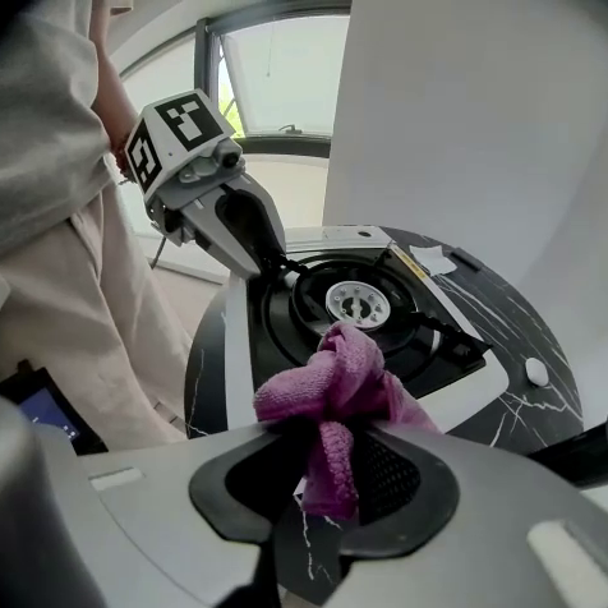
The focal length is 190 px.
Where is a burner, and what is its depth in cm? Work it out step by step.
Location: (355, 303)
Opposite edges: (326, 292), (389, 315)
Apparent size = √((389 - 326)² + (315 - 292)²) = 67 px
Actual size ≈ 6.9 cm
Distance = focal length × actual size / apparent size = 190 × 6.9 / 67 = 19.6 cm
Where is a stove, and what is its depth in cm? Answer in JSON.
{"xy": [350, 276], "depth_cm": 22.8}
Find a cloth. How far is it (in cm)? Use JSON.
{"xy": [344, 380], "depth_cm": 9.4}
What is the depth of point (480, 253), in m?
0.728
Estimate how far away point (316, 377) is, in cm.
9.7
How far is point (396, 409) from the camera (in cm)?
9.2
